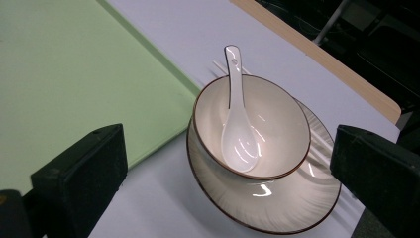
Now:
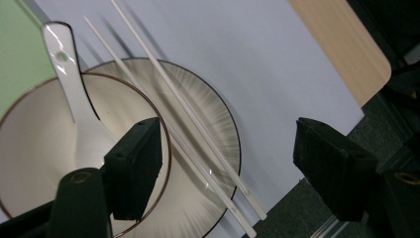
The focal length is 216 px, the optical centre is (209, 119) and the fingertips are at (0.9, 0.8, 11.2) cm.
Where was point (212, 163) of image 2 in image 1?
[311, 158]
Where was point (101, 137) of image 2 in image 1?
[240, 120]
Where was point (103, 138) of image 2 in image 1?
[241, 121]
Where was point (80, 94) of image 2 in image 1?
[240, 86]
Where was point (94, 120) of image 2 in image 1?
[241, 106]
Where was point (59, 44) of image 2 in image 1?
[233, 55]
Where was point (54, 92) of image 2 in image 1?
[223, 85]
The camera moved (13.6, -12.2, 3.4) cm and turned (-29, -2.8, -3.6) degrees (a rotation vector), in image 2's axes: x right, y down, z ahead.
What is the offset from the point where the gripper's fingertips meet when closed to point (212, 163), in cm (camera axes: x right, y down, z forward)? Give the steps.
Same point in image 1: (311, 158)
Lens distortion: small
Corrected for the turn = (311, 158) rotated by (29, 2.8, 3.6) degrees = (329, 53)
Parallax in x = 329 − 212 = 117 px
Pixels from centre = 329 − 209 = 120 px
Depth = (focal length × move right − pixels from centre × move ahead) / parallax = (216 × 13.6 − 120 × 3.4) / 117 = (2937.6 − 408) / 117 = 2529.6 / 117 = 21.6 cm
Right of the camera = (x − centre x) × depth / focal length = (212 − 209) × 21.6 / 216 = 0.3 cm
Down from the camera = (y − centre y) × depth / focal length = (163 − 119) × 21.6 / 216 = 4.4 cm
Offset = (right, down, depth) − fingertips = (0.3, 4.4, 21.6) − (0.9, 0.8, 11.2) = (-0.6, 3.6, 10.4) cm
Between the fingers? no
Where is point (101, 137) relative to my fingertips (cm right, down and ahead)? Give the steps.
Same point in image 1: (240, 120)
Lens distortion: small
Corrected for the turn = (240, 120) rotated by (29, 2.8, 3.6) degrees = (260, 3)
Parallax in x = 260 − 101 = 159 px
Pixels from centre = 260 − 209 = 51 px
Depth = (focal length × move right − pixels from centre × move ahead) / parallax = (216 × 13.6 − 51 × 3.4) / 159 = (2937.6 − 173.4) / 159 = 2764.2 / 159 = 17.4 cm
Right of the camera = (x − centre x) × depth / focal length = (101 − 209) × 17.4 / 216 = -8.7 cm
Down from the camera = (y − centre y) × depth / focal length = (137 − 119) × 17.4 / 216 = 1.4 cm
Offset = (right, down, depth) − fingertips = (-8.7, 1.4, 17.4) − (0.9, 0.8, 11.2) = (-9.6, 0.6, 6.2) cm
Between the fingers? no
